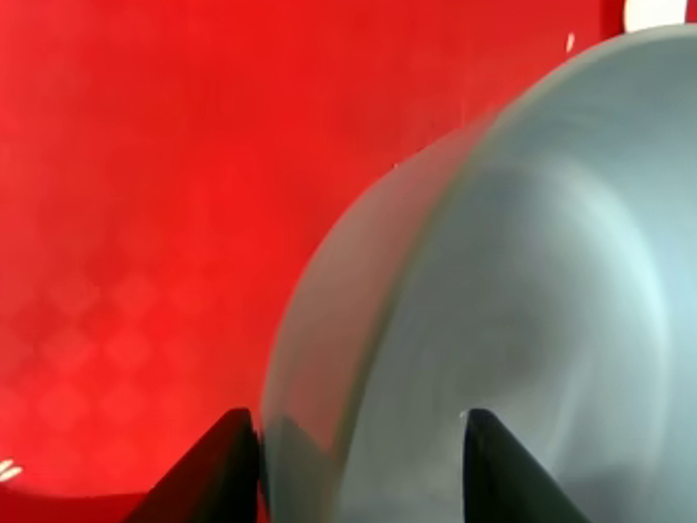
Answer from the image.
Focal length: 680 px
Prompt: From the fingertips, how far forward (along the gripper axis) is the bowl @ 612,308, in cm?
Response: 4.5

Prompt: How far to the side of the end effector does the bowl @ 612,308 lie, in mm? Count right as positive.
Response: 52

